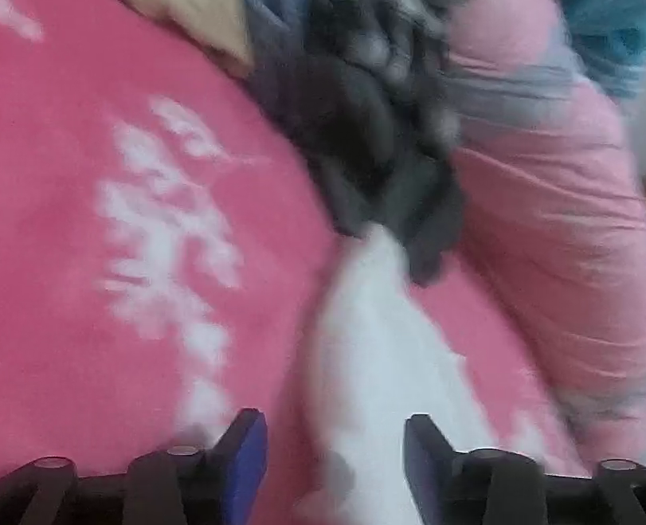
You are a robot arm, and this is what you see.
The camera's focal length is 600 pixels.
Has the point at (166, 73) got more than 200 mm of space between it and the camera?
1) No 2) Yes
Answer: 2
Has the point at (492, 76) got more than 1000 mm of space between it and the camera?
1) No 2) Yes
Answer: 1
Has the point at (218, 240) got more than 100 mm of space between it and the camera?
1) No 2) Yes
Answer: 2
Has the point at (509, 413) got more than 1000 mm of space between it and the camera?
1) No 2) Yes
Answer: 1
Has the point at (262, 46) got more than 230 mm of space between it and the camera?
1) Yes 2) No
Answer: 1
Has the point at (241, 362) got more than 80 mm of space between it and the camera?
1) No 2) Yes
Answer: 2
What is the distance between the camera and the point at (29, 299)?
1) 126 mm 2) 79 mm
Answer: 1
